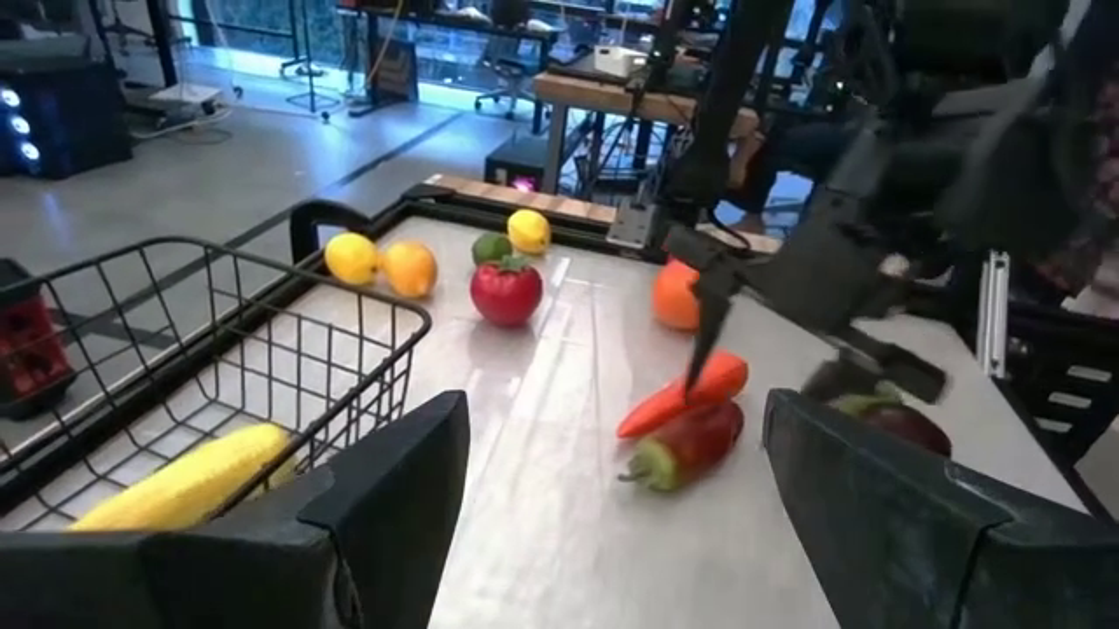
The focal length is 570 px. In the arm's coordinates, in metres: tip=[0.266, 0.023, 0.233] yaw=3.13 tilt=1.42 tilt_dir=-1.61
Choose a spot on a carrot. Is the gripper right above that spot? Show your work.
Carrot: at (658, 411)
Spot straight below the gripper: below the image
Offset right in the image ≈ 0.092 m
Offset up in the image ≈ 0.271 m
Image right, in the arm's axes = (cos(yaw), sin(yaw)) = (cos(3.13), sin(3.13)) = (-1.000, 0.012)
Image up, in the arm's axes = (-sin(yaw), cos(yaw)) = (-0.012, -1.000)
Move = offset right * image right + offset up * image up = 0.092 * (-1.000, 0.012) + 0.271 * (-0.012, -1.000) = (-0.095, -0.270) m
Goal = tip + move = (0.266, 0.023) + (-0.095, -0.270) = (0.171, -0.247) m
Length of the move = sqrt((-0.095)^2 + (-0.270)^2) = 0.286 m
Lined up (within 0.02 m)? 0.286 >= 0.02, so no
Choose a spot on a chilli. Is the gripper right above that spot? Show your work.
Chilli: at (686, 444)
Spot straight below the gripper: below the image
Offset right in the image ≈ 0.106 m
Offset up in the image ≈ 0.231 m
Image right, in the arm's axes = (cos(yaw), sin(yaw)) = (cos(3.13), sin(3.13)) = (-1.000, 0.012)
Image up, in the arm's axes = (-sin(yaw), cos(yaw)) = (-0.012, -1.000)
Move = offset right * image right + offset up * image up = 0.106 * (-1.000, 0.012) + 0.231 * (-0.012, -1.000) = (-0.109, -0.230) m
Goal = tip + move = (0.266, 0.023) + (-0.109, -0.230) = (0.157, -0.207) m
Length of the move = sqrt((-0.109)^2 + (-0.230)^2) = 0.255 m
Lined up (within 0.02 m)? 0.255 >= 0.02, so no
